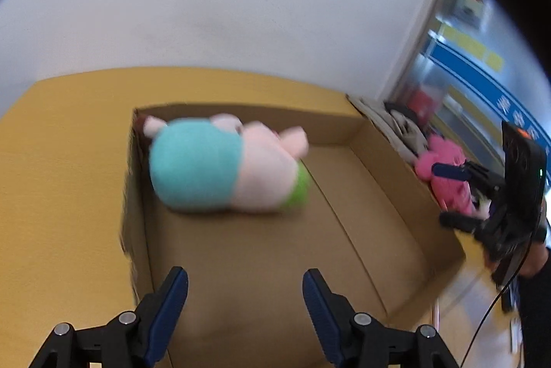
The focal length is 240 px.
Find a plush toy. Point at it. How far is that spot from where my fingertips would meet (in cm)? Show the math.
Where the fingertips would meet: at (245, 268), depth ≈ 13.1 cm
Plush toy: at (216, 163), depth ≈ 23.6 cm
Forward = object depth − fingertip depth = 23.6 − 13.1 = 10.5 cm
Right of the fingertips ≈ -3.0 cm
Down from the fingertips ≈ -7.9 cm
Straight-line distance = √(forward² + right² + down²) = √(10.5² + (-3.0)² + (-7.9)²) = 13.5 cm
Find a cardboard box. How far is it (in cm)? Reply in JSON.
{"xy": [243, 367], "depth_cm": 18.9}
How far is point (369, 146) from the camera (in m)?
0.441
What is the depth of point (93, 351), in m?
0.061
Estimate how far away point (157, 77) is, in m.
0.543
